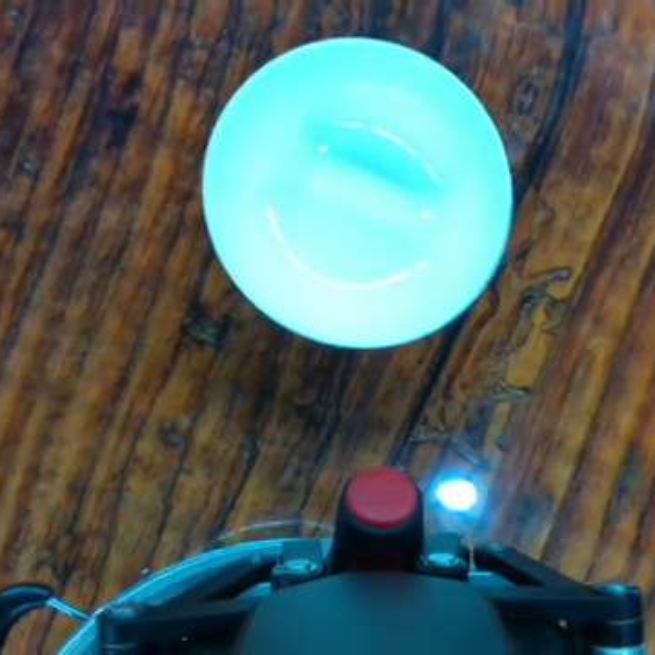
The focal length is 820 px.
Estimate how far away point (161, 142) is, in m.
0.472
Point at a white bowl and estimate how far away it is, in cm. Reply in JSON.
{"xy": [357, 182], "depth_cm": 47.5}
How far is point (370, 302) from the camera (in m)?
0.460
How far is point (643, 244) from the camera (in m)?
0.510
